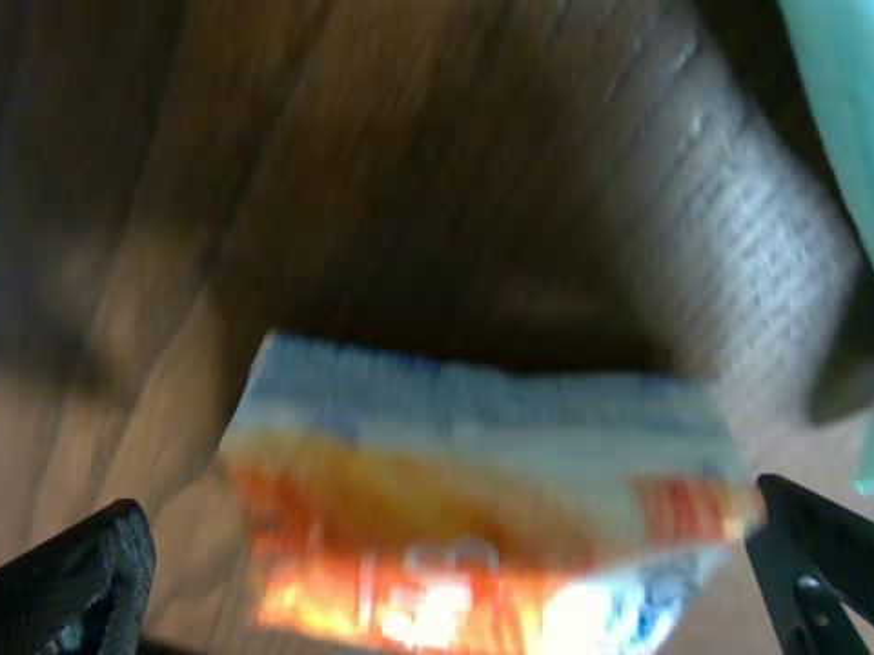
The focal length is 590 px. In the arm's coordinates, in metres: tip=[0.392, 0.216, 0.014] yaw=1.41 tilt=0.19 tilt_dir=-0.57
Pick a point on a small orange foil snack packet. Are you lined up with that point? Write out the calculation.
Small orange foil snack packet: at (459, 475)
Where the gripper would land: (434, 541)
Gap right in the picture ≈ 0.004 m
Gap up in the picture ≈ 0.018 m
Picture right, in the arm's axes = (cos(yaw), sin(yaw)) = (cos(1.41), sin(1.41)) = (0.160, 0.987)
Picture up, in the arm's axes = (-sin(yaw), cos(yaw)) = (-0.987, 0.160)
Move = gap right · picture right + gap up · picture up = 0.004 · (0.160, 0.987) + 0.018 · (-0.987, 0.160) = (-0.017, 0.007) m
Target = tip + move = (0.392, 0.216) + (-0.017, 0.007) = (0.375, 0.223) m
Length of the move = √((-0.017)² + 0.007²) = 0.018 m
Lined up (within 0.02 m)? 0.018 < 0.02, so yes
